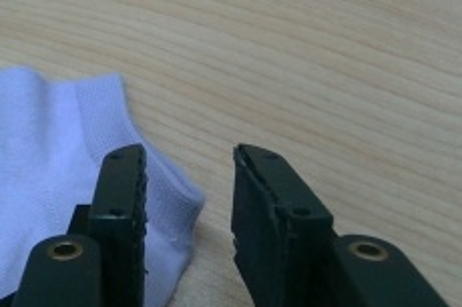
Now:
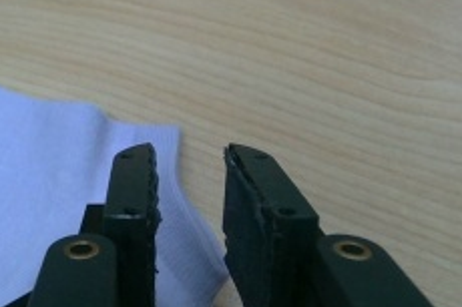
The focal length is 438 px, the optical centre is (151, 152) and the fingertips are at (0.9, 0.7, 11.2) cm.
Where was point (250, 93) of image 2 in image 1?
[280, 88]
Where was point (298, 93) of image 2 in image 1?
[333, 89]
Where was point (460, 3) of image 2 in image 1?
out of view
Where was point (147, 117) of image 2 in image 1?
[165, 111]
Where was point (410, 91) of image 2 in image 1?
[459, 91]
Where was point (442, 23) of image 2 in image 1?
out of view
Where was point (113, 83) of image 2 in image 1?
[128, 72]
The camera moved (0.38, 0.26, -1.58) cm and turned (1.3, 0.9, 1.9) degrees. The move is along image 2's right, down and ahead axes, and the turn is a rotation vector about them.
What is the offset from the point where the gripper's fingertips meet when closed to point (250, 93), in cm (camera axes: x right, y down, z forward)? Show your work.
Same point in image 1: (280, 88)
Lens distortion: small
Without the rotation = (280, 88) rotated by (-1.3, -0.9, -1.9) degrees = (270, 94)
Shift in x = 270 - 250 = 20 px
Pixels from centre = 270 - 151 = 119 px
Depth = (focal length * move right - pixels from centre * move ahead) / shift = (438 * 0.38 - 119 * (-1.58)) / 20 = (166.44 - (-188.02)) / 20 = 354.46 / 20 = 17.7 cm
Right of the camera = (x - centre x) * depth / focal length = (250 - 151) * 17.7 / 438 = 4.0 cm
Down from the camera = (y - centre y) * depth / focal length = (93 - 152) * 17.7 / 438 = -2.4 cm
Offset = (right, down, depth) - fingertips = (4.0, -2.4, 17.7) - (0.9, 0.7, 11.2) = (3.1, -3.1, 6.5) cm
Would closing now pinch that exact spot? no
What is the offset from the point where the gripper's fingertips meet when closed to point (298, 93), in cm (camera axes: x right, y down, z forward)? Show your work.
Same point in image 1: (333, 89)
Lens distortion: small
Without the rotation = (333, 89) rotated by (-1.3, -0.9, -1.9) degrees = (322, 94)
Shift in x = 322 - 298 = 24 px
Pixels from centre = 322 - 151 = 171 px
Depth = (focal length * move right - pixels from centre * move ahead) / shift = (438 * 0.38 - 171 * (-1.58)) / 24 = (166.44 - (-270.18)) / 24 = 436.62 / 24 = 18.2 cm
Right of the camera = (x - centre x) * depth / focal length = (298 - 151) * 18.2 / 438 = 6.1 cm
Down from the camera = (y - centre y) * depth / focal length = (93 - 152) * 18.2 / 438 = -2.5 cm
Offset = (right, down, depth) - fingertips = (6.1, -2.5, 18.2) - (0.9, 0.7, 11.2) = (5.2, -3.2, 7.0) cm
Would closing now pinch that exact spot? no
